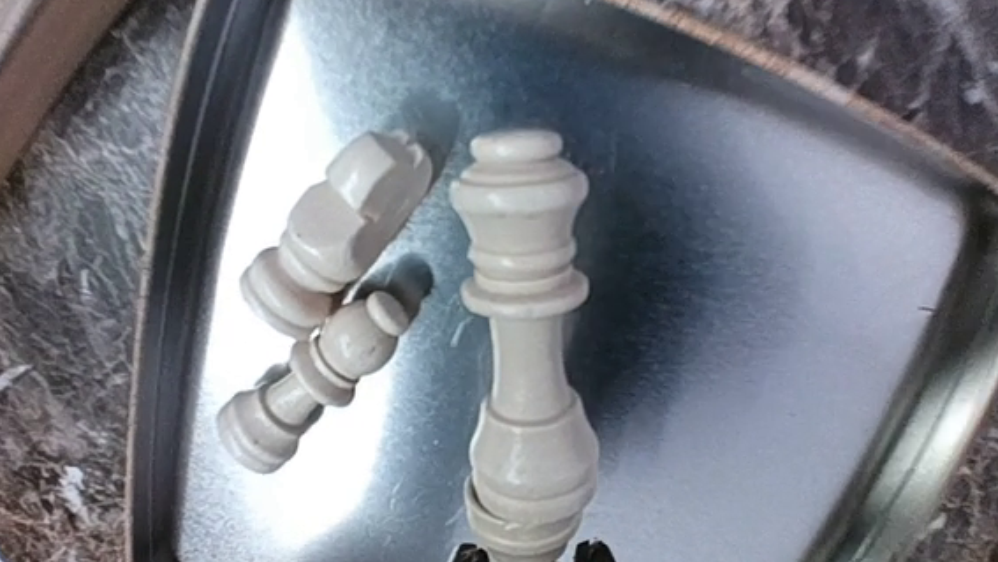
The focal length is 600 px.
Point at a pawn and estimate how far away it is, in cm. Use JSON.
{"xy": [264, 421], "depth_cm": 10.0}
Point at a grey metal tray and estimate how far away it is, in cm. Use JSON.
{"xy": [803, 323], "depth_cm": 11.0}
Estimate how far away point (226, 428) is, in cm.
10.0
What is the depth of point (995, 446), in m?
0.116
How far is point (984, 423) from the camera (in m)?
0.115
